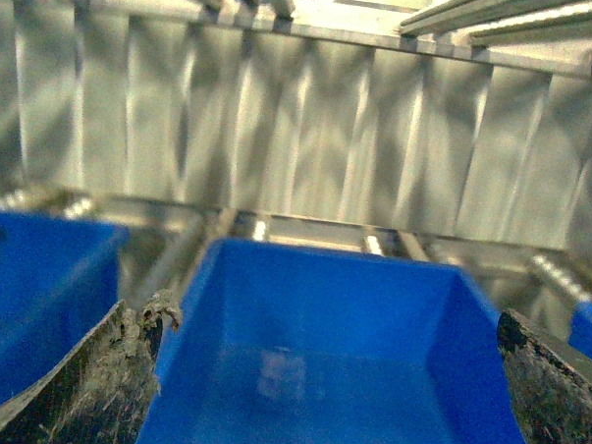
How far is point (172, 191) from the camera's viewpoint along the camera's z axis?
100.4 centimetres

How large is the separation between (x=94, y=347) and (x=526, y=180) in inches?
42.45

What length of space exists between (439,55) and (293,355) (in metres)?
0.713

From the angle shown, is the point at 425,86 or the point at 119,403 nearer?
the point at 119,403

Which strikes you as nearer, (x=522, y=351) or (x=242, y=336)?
(x=522, y=351)

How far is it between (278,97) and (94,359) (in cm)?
91.6

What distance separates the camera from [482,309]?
50.7 cm

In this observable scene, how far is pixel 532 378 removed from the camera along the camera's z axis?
0.277ft

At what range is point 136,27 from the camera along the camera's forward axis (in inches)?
35.71

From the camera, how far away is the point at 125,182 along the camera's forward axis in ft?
3.288

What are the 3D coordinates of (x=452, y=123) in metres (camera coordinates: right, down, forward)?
(0.372, -0.235, 0.931)

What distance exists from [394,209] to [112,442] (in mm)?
955

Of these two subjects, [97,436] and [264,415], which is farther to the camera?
[264,415]

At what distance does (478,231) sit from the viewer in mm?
993

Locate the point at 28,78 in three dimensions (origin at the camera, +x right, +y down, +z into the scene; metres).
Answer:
(-0.649, -0.350, 0.950)

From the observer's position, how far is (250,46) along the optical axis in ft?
2.980

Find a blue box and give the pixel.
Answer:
(317, 249)

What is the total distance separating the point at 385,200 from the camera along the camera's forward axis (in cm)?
98.2
